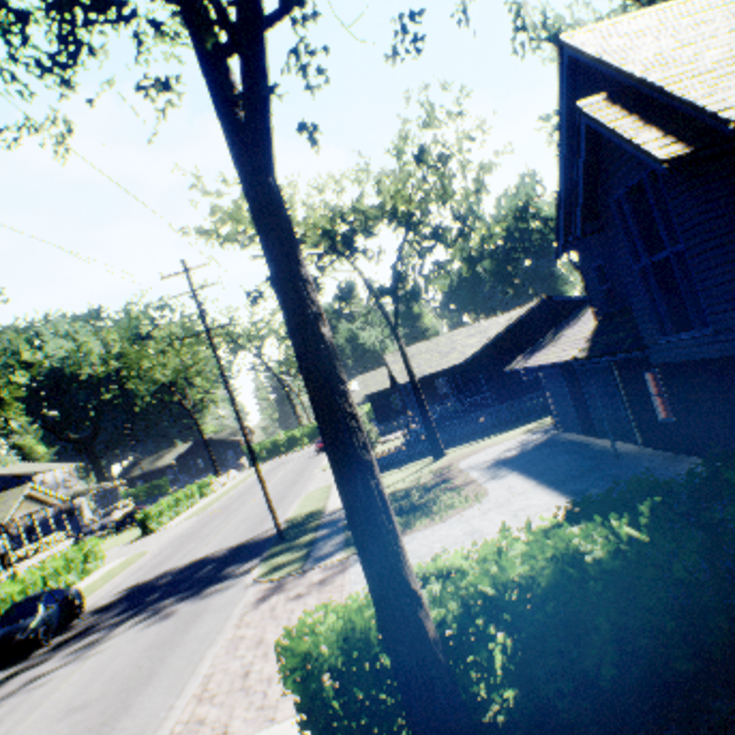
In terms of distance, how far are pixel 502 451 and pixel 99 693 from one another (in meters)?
19.6

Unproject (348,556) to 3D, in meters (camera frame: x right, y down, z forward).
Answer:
(-0.50, 5.84, 21.13)

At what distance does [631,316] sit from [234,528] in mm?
26994

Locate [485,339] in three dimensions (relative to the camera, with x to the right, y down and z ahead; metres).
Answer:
(8.03, -1.79, 45.13)

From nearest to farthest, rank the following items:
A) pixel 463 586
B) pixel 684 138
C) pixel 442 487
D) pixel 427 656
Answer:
pixel 427 656 < pixel 463 586 < pixel 684 138 < pixel 442 487

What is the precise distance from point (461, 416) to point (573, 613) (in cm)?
3811

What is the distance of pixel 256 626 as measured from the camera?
17.2m

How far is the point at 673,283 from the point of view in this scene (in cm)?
1594

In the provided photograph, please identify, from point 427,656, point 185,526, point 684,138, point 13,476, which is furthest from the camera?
point 13,476

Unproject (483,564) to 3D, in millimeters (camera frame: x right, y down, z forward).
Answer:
(1510, 2531, 8596)

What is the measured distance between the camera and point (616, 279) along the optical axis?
757 inches

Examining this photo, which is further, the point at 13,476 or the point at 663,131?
the point at 13,476

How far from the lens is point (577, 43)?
16.2 meters

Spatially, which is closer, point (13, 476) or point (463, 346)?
point (463, 346)

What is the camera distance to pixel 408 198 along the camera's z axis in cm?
3942

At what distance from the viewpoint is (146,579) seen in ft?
104

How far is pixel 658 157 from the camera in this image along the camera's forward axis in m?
11.6

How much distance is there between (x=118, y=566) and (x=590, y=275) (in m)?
30.8

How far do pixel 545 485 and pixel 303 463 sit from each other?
50.5m

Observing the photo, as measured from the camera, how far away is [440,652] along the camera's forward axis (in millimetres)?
7556

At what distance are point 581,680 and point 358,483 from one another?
3554 mm

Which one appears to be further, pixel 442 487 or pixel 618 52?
pixel 442 487

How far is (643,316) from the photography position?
1558 cm
